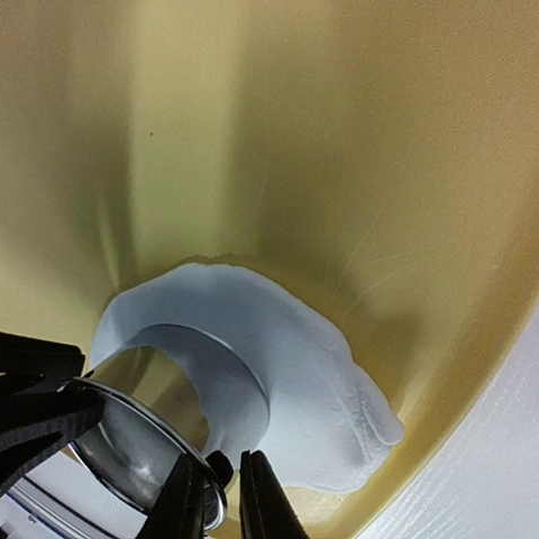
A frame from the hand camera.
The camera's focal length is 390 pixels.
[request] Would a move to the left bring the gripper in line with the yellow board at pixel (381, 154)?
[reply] No.
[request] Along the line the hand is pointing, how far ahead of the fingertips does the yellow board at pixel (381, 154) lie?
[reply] 2.0 cm.
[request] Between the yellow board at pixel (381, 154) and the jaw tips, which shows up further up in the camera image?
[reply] The yellow board at pixel (381, 154).
